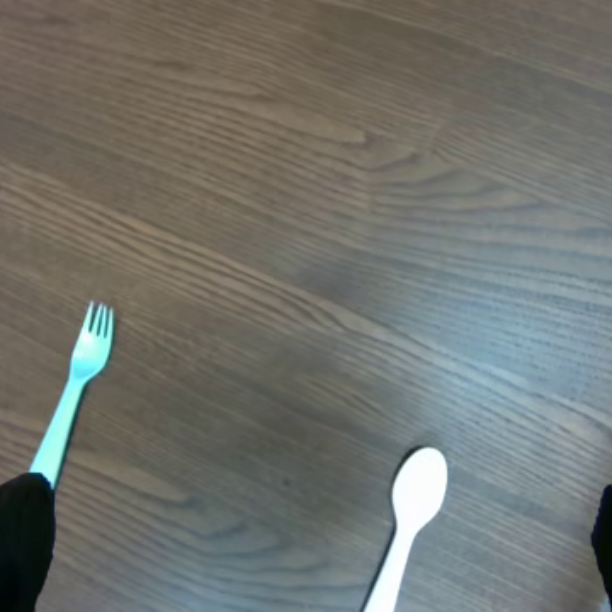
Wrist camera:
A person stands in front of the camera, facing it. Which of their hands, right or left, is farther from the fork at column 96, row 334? left
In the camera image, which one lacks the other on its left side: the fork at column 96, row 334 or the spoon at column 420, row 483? the fork
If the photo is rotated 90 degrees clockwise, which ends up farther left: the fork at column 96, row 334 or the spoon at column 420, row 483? the spoon
